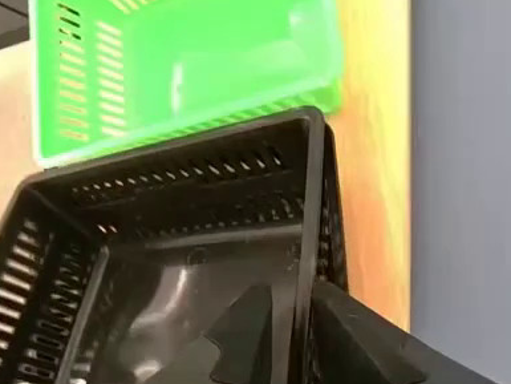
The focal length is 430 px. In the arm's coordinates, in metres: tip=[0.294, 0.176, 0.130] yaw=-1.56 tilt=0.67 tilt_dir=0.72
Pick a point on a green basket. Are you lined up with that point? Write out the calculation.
Green basket: at (169, 61)
Spot straight below the gripper: (393, 300)
Gap right in the image ≈ -0.132 m
Gap up in the image ≈ 0.158 m
Image right, in the arm's axes = (cos(yaw), sin(yaw)) = (cos(-1.56), sin(-1.56)) = (0.011, -1.000)
Image up, in the arm's axes = (-sin(yaw), cos(yaw)) = (1.000, 0.011)
Move = gap right × image right + gap up × image up = -0.132 × (0.011, -1.000) + 0.158 × (1.000, 0.011) = (0.157, 0.134) m
New position = tip + move = (0.294, 0.176) + (0.157, 0.134) = (0.451, 0.310) m
Distance to move = √(0.157² + 0.134²) = 0.206 m
Lined up (within 0.02 m)? 0.206 ≥ 0.02, so no
